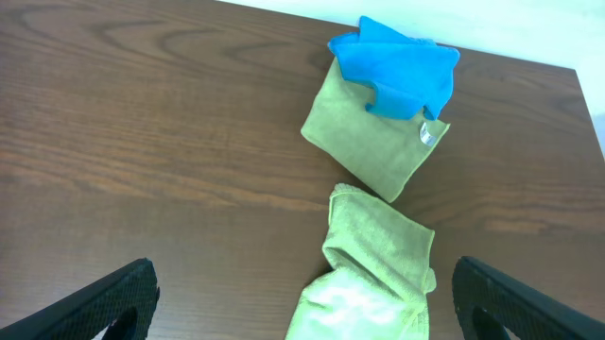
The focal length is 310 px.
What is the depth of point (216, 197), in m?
0.407
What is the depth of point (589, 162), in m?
0.544
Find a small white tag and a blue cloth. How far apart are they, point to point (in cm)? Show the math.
Small white tag: at (427, 138), depth ≈ 48.7 cm
Blue cloth: at (398, 64), depth ≈ 48.7 cm
Difference in the image plane ≈ 12.6 cm
Depth difference = 48.7 − 48.7 = 0.0 cm
Distance = √(difference in the image plane² + depth difference²) = √(12.6² + 0.0²) = 12.6 cm
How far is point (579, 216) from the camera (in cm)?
50.0
